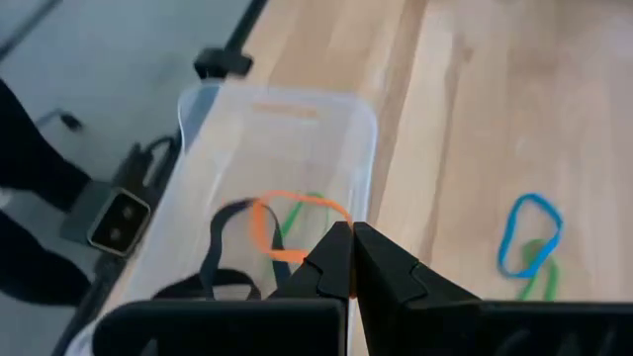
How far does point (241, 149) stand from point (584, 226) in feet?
0.970

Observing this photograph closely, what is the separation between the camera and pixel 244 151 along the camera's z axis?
294mm

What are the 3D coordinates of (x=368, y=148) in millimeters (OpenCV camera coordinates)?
(46, -28, 291)

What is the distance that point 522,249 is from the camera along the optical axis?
0.818ft

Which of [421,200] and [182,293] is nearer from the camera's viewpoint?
[182,293]

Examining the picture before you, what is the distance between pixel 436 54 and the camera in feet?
1.105

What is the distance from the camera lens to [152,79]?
1316mm

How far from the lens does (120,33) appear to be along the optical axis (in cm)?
144.0

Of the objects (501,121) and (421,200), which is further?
(501,121)

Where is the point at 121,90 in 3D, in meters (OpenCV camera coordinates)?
(-0.806, -0.364, 1.295)

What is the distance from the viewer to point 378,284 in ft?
0.237

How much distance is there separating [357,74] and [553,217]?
21.7cm

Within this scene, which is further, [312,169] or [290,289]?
[312,169]

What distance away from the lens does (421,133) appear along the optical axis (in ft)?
0.972

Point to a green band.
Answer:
(309, 204)

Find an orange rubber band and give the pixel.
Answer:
(282, 226)

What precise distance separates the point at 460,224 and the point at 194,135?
0.821ft

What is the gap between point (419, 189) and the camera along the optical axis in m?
0.273

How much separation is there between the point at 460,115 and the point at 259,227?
0.701 ft
